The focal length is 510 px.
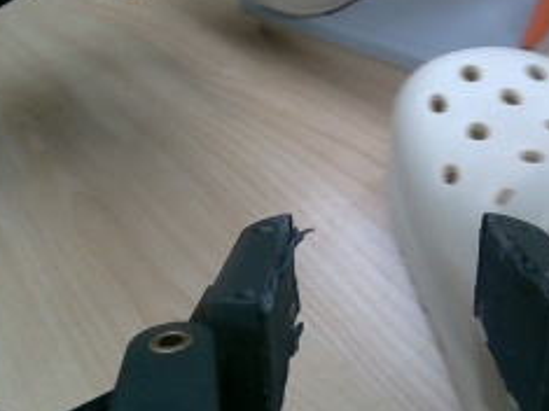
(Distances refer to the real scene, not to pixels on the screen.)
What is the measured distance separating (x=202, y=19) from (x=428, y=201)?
0.298 meters

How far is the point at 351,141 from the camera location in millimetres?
278

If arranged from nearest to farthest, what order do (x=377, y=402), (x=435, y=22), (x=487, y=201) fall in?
(x=487, y=201), (x=377, y=402), (x=435, y=22)

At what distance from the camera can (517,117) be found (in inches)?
6.75

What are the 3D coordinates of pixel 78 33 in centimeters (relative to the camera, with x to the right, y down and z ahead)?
(-16.4, -14.5, 46.4)

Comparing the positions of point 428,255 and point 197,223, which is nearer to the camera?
point 428,255

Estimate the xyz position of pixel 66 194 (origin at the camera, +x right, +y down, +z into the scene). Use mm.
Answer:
(-126, -6, 333)

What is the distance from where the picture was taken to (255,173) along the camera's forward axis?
0.288 m

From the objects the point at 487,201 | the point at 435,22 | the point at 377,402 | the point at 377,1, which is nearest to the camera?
the point at 487,201

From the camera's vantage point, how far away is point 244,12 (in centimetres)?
39.8

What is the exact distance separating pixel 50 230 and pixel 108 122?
87mm

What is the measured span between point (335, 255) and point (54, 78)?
0.992ft

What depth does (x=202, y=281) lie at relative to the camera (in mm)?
256

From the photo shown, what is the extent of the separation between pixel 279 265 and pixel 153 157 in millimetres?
257

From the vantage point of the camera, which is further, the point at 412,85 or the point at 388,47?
the point at 388,47

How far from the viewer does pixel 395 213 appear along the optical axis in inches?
8.65

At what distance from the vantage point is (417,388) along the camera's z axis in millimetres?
187

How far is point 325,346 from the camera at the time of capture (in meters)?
0.211

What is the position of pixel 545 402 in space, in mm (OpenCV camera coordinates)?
(40, 29, 69)

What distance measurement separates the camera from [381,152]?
10.47 inches

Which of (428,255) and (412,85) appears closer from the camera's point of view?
(428,255)

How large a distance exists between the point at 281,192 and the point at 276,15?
6.33 inches

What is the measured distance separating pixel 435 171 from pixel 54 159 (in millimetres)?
275
